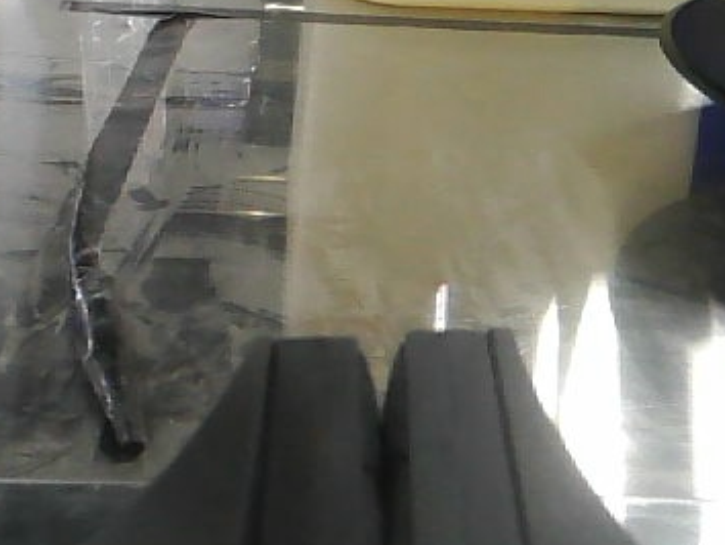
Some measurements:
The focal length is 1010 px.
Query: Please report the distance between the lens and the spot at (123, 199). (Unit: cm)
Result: 30.9cm
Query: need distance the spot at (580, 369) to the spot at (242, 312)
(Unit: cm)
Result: 8.4cm
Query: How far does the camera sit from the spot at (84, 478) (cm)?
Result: 20.6cm
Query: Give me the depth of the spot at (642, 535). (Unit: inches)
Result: 8.1in
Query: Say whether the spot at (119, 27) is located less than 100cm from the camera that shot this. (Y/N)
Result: Y
